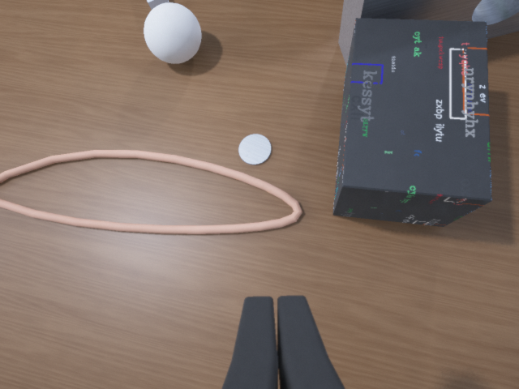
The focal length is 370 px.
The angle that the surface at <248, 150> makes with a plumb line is 90 deg.
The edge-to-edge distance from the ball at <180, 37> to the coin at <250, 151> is 0.08 m.
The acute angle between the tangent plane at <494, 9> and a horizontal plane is 15 deg.
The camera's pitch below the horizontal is 73 deg.
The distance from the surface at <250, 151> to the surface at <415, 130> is 0.12 m.
